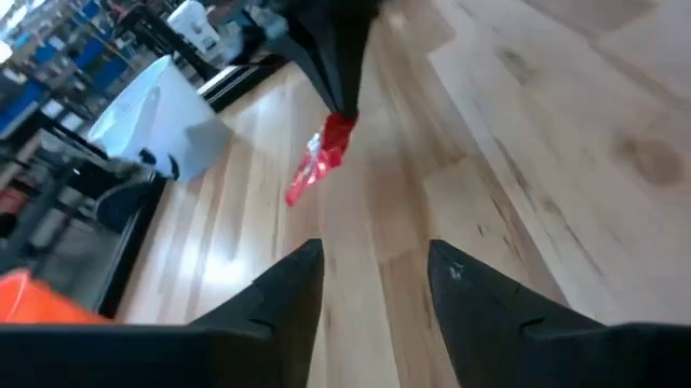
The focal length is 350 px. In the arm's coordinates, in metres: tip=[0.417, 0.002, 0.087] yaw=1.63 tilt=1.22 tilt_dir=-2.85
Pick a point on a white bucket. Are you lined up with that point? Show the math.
White bucket: at (159, 123)
Where the gripper would land, going straight down: (475, 355)
Gap right in the picture: about -0.261 m
Gap up in the picture: about 0.283 m
Picture right, in the arm's axes = (cos(yaw), sin(yaw)) = (cos(1.63), sin(1.63)) = (-0.059, 0.998)
Picture up, in the arm's axes = (-sin(yaw), cos(yaw)) = (-0.998, -0.059)
Move = gap right * picture right + gap up * picture up = -0.261 * (-0.059, 0.998) + 0.283 * (-0.998, -0.059) = (-0.267, -0.277) m
Target = tip + move = (0.417, 0.002) + (-0.267, -0.277) = (0.150, -0.275) m
Length of the move = sqrt((-0.267)^2 + (-0.277)^2) = 0.385 m
Lined up (within 0.02 m)? 0.385 >= 0.02, so no
